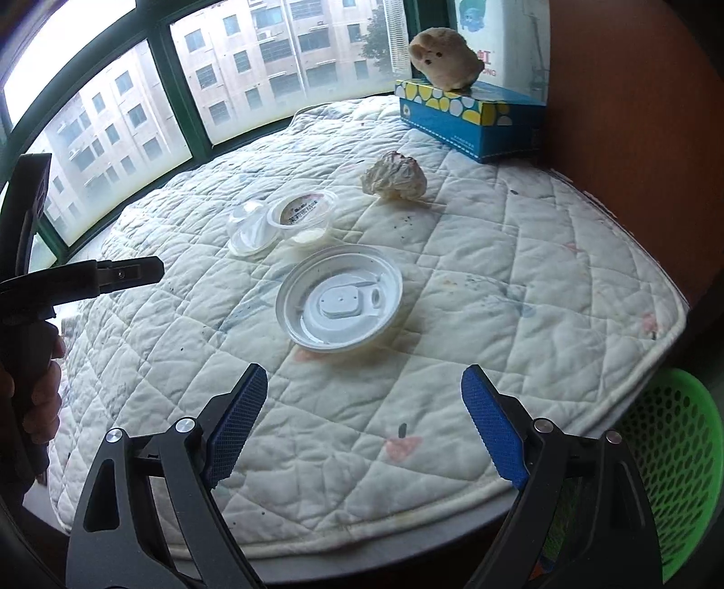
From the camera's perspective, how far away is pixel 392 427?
0.152 meters

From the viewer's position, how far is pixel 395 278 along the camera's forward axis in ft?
0.683

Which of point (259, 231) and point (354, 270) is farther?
point (259, 231)

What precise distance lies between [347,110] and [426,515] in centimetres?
67.9

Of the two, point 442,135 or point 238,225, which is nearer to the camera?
point 238,225

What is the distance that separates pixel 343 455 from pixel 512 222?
0.826ft

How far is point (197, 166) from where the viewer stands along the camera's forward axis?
541 mm

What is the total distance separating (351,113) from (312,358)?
55.1 centimetres

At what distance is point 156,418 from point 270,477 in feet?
0.407

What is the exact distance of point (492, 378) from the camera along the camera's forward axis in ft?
0.521

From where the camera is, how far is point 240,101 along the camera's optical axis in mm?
513

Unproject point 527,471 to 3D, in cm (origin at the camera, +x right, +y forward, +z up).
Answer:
(4.4, 5.4, -4.8)

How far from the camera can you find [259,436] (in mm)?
159

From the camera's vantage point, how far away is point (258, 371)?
0.102m

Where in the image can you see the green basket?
(674, 466)

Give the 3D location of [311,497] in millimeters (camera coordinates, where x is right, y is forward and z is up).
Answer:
(-30, 129, -119)

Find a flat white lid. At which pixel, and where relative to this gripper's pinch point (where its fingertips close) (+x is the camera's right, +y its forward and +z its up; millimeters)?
(340,305), offset (-19, 87, 27)

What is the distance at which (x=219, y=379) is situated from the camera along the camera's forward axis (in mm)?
191
